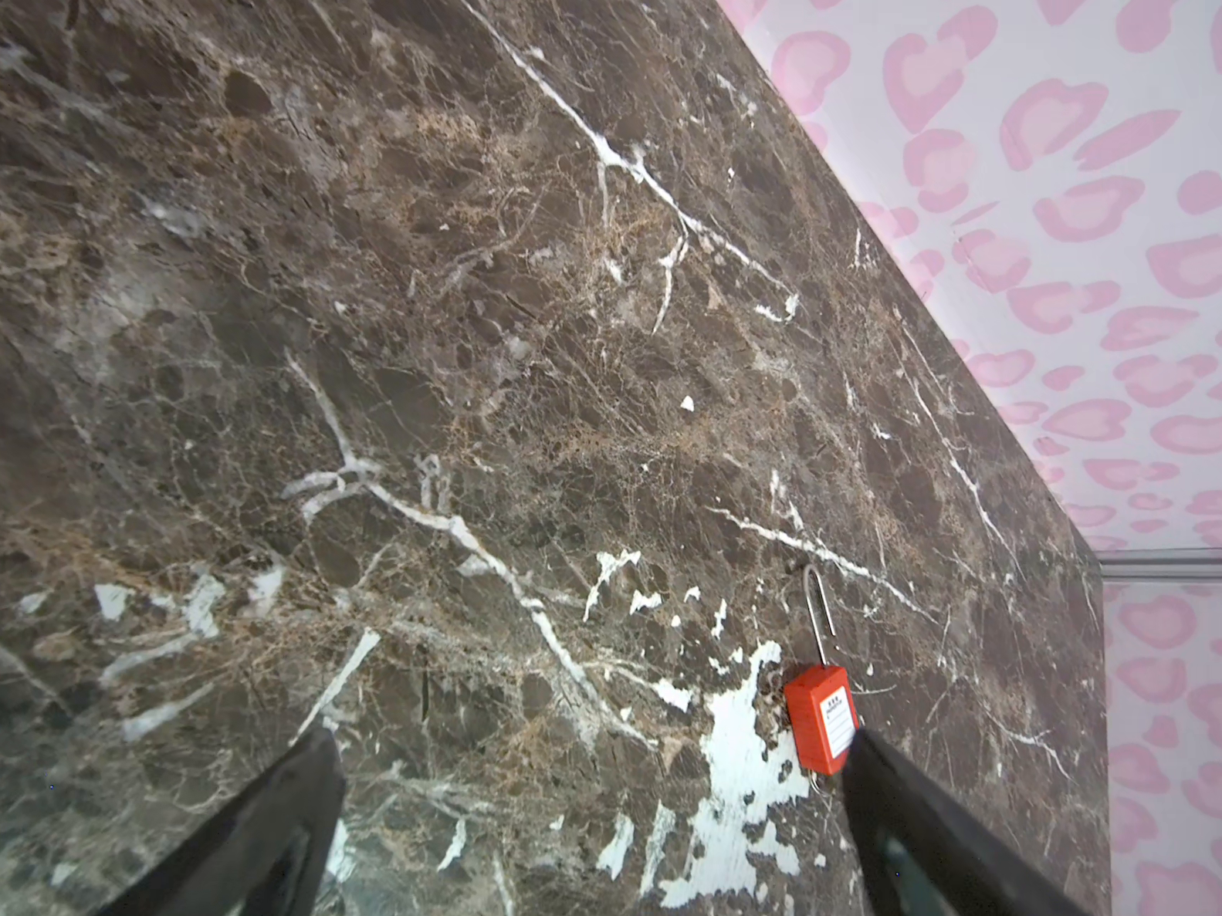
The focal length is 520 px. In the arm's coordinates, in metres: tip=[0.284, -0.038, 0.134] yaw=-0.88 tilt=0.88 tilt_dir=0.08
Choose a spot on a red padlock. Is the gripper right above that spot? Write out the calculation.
Red padlock: pixel (819, 718)
Where the gripper would land: (389, 671)
Gap right in the picture ≈ 0.238 m
Gap up in the picture ≈ -0.042 m
Picture right, in the arm's axes = (cos(yaw), sin(yaw)) = (cos(-0.88), sin(-0.88)) = (0.637, -0.771)
Picture up, in the arm's axes = (-sin(yaw), cos(yaw)) = (0.771, 0.637)
Move = gap right × picture right + gap up × picture up = 0.238 × (0.637, -0.771) + (-0.042) × (0.771, 0.637) = (0.119, -0.210) m
Goal = tip + move = (0.284, -0.038) + (0.119, -0.210) = (0.403, -0.248) m
Length of the move = √(0.119² + (-0.210)²) = 0.241 m
Lined up (within 0.02 m)? 0.241 ≥ 0.02, so no
